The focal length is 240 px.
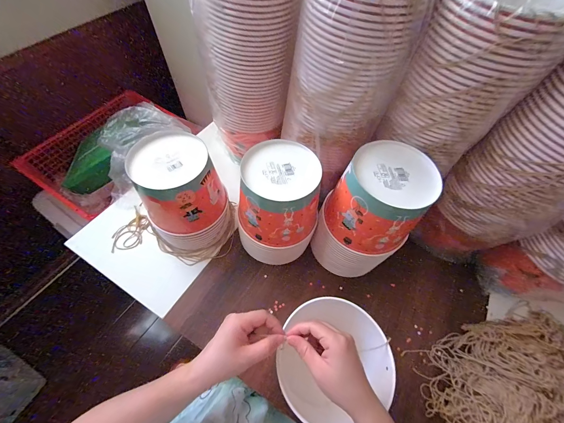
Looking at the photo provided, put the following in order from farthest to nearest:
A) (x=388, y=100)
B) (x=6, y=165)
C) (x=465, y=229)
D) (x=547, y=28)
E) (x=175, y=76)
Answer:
(x=175, y=76) > (x=6, y=165) > (x=465, y=229) > (x=388, y=100) > (x=547, y=28)

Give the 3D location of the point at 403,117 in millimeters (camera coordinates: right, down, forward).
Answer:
(188, -146, 377)

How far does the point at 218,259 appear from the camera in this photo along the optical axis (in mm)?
535

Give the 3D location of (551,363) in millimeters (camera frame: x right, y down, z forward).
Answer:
(497, 280, 449)

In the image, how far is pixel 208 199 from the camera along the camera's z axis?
447 millimetres

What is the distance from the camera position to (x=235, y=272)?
52.3 centimetres

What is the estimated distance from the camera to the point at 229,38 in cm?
41.1

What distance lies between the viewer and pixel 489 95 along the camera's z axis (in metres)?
0.303

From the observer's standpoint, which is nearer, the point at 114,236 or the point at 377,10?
the point at 377,10

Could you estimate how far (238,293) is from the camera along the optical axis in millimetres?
505

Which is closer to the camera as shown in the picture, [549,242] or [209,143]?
[549,242]

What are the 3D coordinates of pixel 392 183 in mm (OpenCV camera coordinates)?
(164, -42, 360)

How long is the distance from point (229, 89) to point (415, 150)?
1.188 ft

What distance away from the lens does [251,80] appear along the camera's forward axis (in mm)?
469

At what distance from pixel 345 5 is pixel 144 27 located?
0.968 m

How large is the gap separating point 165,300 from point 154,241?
13.5cm

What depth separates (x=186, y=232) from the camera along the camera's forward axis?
18.93 inches

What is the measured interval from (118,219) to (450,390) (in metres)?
0.747

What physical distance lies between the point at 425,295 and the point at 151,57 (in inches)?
49.37

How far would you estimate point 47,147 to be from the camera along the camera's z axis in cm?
79.8

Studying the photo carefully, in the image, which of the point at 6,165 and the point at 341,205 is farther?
the point at 6,165

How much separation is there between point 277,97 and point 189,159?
230mm

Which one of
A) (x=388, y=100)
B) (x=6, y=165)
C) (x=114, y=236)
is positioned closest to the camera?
(x=388, y=100)
